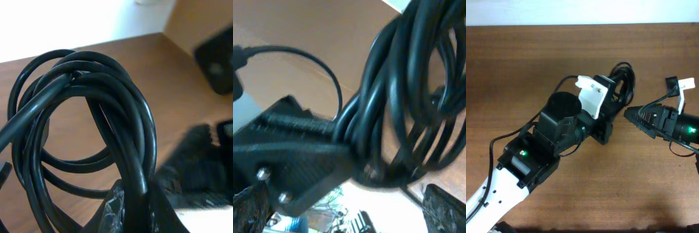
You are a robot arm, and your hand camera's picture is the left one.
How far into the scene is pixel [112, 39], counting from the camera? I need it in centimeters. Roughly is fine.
76 cm
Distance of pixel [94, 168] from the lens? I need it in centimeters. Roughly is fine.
12 cm
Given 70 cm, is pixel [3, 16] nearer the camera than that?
yes
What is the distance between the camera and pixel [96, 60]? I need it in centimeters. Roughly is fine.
12 cm
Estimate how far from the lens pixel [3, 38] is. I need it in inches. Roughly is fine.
21 in
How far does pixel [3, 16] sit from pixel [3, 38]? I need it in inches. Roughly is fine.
2 in
